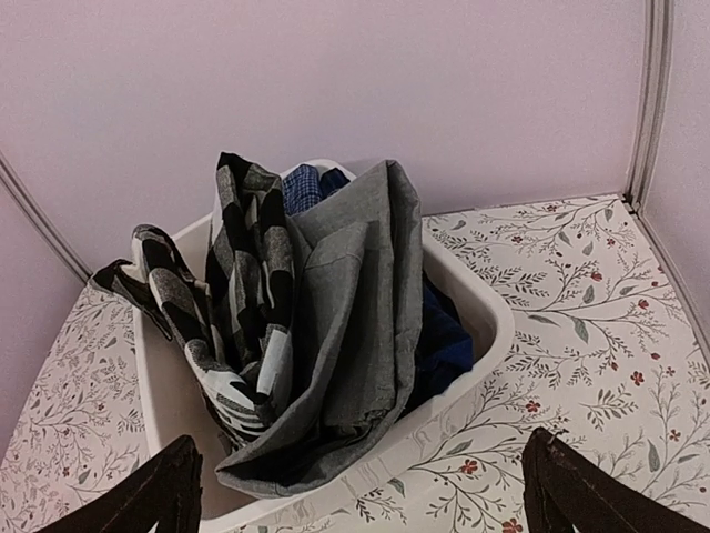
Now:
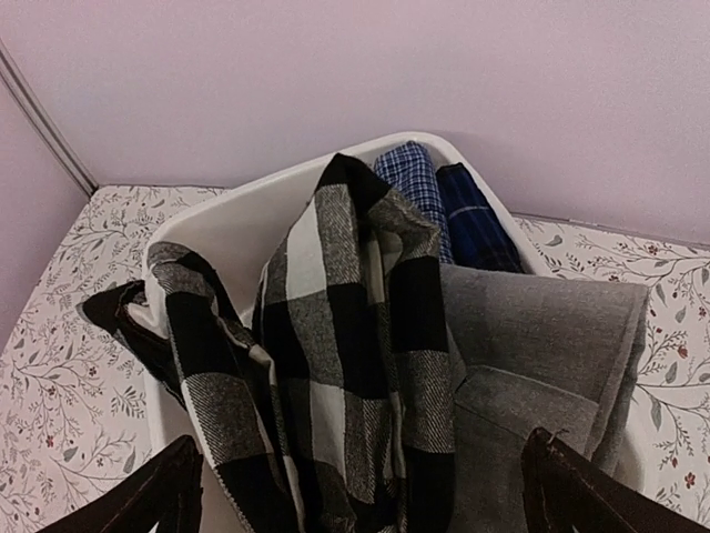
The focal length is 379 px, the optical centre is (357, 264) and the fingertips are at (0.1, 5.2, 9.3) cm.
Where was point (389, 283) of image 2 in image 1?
[260, 212]
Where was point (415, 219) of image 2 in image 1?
[265, 174]
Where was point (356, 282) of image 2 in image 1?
[232, 202]
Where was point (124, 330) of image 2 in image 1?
[120, 278]
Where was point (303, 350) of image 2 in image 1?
[222, 268]
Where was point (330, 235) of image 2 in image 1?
[221, 189]
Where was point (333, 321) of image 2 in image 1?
[225, 228]
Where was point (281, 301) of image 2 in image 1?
[211, 248]
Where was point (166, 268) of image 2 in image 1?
[142, 232]
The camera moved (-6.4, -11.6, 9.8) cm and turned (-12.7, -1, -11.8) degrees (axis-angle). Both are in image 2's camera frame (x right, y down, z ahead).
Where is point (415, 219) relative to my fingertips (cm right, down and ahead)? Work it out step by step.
Same point in image 1: (265, 174)
Lens distortion: small
With the camera's turn undone = (265, 174) rotated by (12.7, 1, 11.8) degrees = (295, 61)
Shift in y = 61 - 219 = -158 px
Pixels from centre = 61 - 264 = -203 px
Depth = (focal length × move down - pixels from centre × move ahead) / shift = (379 × (-11.6) - (-203) × 9.8) / (-158) = (-4396.4 - (-1989.4)) / (-158) = -2407 / (-158) = 15.2 cm
Right of the camera = (x - centre x) × depth / focal length = (415 - 357) × 15.2 / 379 = 2.3 cm
Down from the camera = (y - centre y) × depth / focal length = (219 - 264) × 15.2 / 379 = -1.8 cm
From the fingertips = (right, down, depth) - fingertips = (2.3, -1.8, 15.2) - (0.1, 5.2, 9.3) = (2.2, -7.0, 5.9) cm
Is that point where the fingertips would close? no
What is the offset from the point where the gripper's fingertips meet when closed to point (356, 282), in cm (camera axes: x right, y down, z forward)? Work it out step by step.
Same point in image 1: (232, 202)
Lens distortion: small
With the camera's turn undone = (232, 202) rotated by (12.7, 1, 11.8) degrees = (256, 86)
Shift in y = 86 - 282 = -196 px
Pixels from centre = 86 - 264 = -178 px
Depth = (focal length × move down - pixels from centre × move ahead) / shift = (379 × (-11.6) - (-178) × 9.8) / (-196) = (-4396.4 - (-1744.4)) / (-196) = -2652 / (-196) = 13.5 cm
Right of the camera = (x - centre x) × depth / focal length = (356 - 357) × 13.5 / 379 = 0.0 cm
Down from the camera = (y - centre y) × depth / focal length = (282 - 264) × 13.5 / 379 = 0.6 cm
From the fingertips = (right, down, depth) - fingertips = (0.0, 0.6, 13.5) - (0.1, 5.2, 9.3) = (-0.1, -4.6, 4.2) cm
Is that point where the fingertips would close? no
